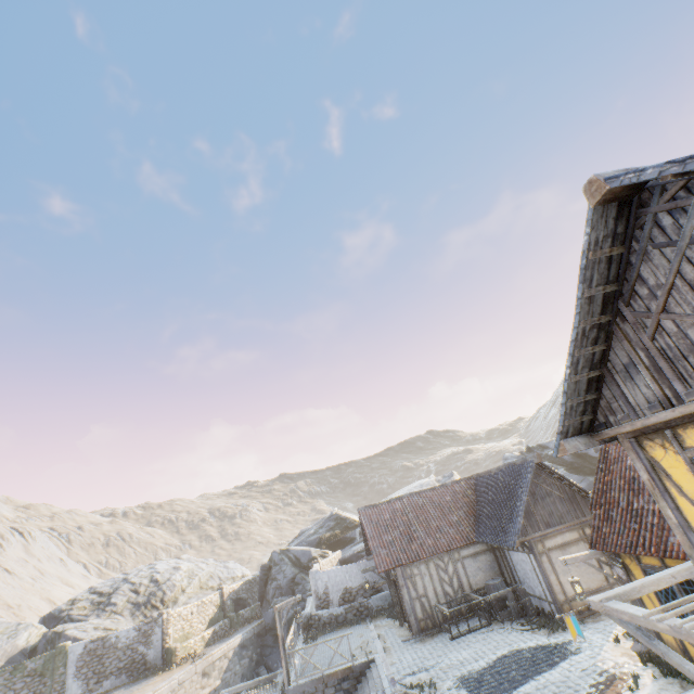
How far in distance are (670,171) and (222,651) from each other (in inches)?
1288

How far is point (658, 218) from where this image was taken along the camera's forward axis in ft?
14.9

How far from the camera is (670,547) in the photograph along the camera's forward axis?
28.4ft

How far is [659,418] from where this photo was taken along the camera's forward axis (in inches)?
198

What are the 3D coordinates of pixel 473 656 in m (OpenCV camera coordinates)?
(4.78, 11.72, 13.13)

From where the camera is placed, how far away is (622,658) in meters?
10.5

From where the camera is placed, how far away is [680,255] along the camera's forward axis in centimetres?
435

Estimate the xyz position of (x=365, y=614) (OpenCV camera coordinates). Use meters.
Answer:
(1.18, 16.59, 21.53)

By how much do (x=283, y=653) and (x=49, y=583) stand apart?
70.3 m

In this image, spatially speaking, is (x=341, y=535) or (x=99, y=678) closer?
(x=99, y=678)

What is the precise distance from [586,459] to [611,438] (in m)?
29.8

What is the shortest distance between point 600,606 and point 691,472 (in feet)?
14.4

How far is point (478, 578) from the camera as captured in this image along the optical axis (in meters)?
17.6

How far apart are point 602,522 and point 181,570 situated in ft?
128

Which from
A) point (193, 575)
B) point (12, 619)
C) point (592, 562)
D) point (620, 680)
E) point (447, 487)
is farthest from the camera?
point (12, 619)

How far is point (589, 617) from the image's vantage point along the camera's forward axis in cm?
1352

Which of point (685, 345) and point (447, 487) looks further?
point (447, 487)

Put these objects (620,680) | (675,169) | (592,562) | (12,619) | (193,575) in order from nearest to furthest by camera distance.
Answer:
(675,169) → (620,680) → (592,562) → (193,575) → (12,619)

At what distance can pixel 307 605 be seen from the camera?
25.0 m

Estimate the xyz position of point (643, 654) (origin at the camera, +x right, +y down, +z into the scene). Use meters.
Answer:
(8.60, 8.91, 10.06)

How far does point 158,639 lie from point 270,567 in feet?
35.2

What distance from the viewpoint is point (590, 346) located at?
5.60m
